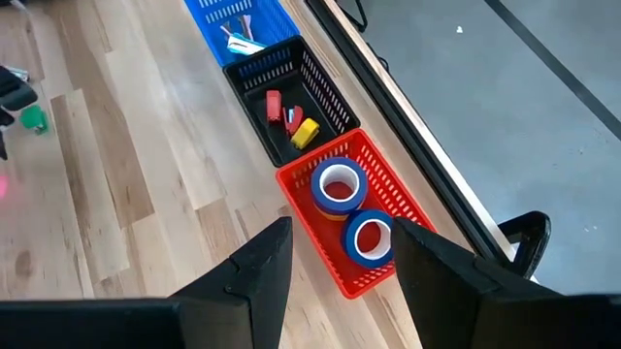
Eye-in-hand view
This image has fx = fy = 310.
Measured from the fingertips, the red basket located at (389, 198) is 0.267 m away.
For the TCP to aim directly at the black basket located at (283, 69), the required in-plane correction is 0.055 m to the left and 0.040 m up.
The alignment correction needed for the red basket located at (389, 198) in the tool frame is 0.076 m to the right and 0.099 m down.
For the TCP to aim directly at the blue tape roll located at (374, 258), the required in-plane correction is 0.053 m to the right and 0.146 m down.
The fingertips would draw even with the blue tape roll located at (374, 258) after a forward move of 0.186 m.
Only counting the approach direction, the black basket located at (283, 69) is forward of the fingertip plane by 0.369 m.
